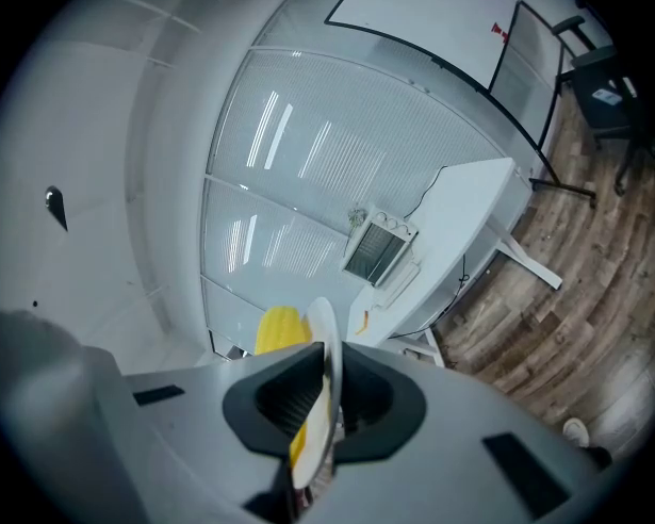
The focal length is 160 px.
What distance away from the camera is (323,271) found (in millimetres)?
1312

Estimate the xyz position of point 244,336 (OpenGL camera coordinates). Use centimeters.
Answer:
(-118.3, -105.6, -201.7)

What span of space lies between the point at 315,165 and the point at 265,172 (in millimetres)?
381

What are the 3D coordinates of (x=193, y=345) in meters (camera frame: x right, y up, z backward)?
(-2.869, -1.789, -2.599)

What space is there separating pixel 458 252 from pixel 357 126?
93.3cm

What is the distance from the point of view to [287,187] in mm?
1074

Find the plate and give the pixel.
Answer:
[328,337]

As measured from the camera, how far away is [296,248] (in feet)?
4.16

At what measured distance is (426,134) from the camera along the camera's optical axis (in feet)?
2.47

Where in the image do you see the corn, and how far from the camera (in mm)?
(282,329), 139 mm

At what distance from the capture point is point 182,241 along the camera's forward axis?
4.805ft

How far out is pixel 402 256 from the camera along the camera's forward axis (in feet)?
2.80

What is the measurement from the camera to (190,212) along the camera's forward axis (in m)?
1.29

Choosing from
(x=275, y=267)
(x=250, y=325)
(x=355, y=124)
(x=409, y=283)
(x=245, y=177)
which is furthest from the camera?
(x=250, y=325)

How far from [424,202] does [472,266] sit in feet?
2.40

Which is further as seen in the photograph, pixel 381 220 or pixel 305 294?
pixel 305 294

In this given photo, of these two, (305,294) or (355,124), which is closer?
(355,124)

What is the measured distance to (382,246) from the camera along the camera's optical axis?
108.1cm

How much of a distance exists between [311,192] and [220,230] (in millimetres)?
942
